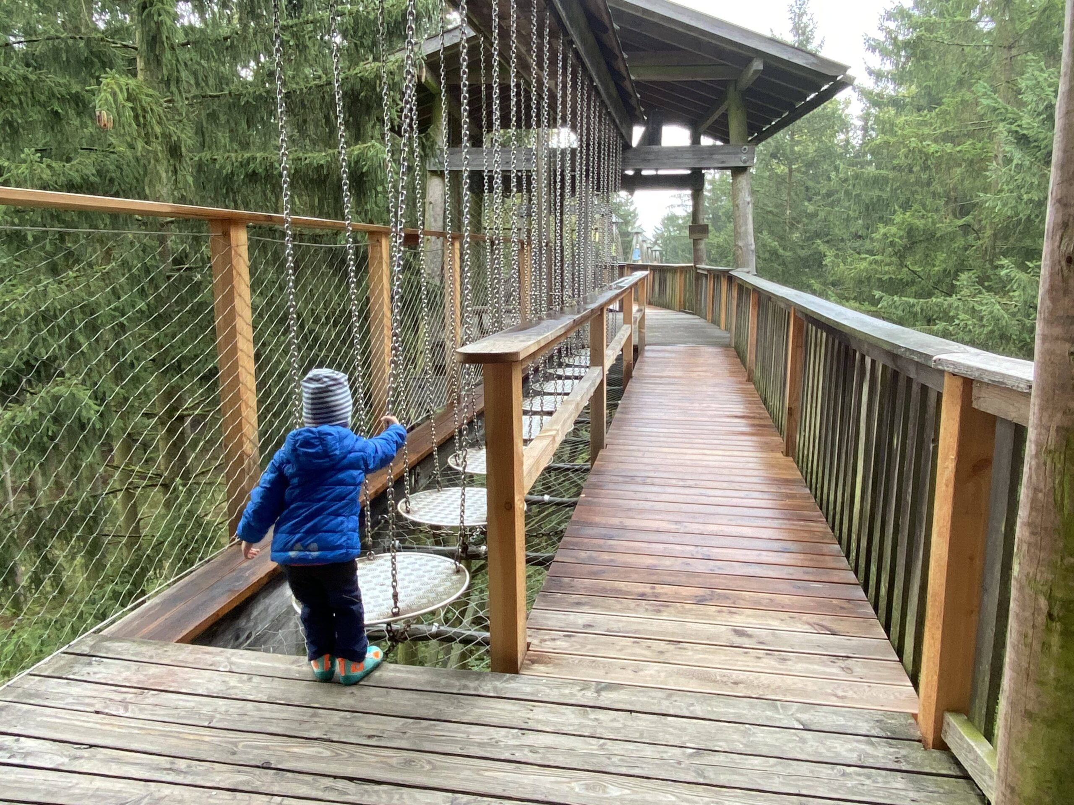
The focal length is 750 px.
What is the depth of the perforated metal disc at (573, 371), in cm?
545.7
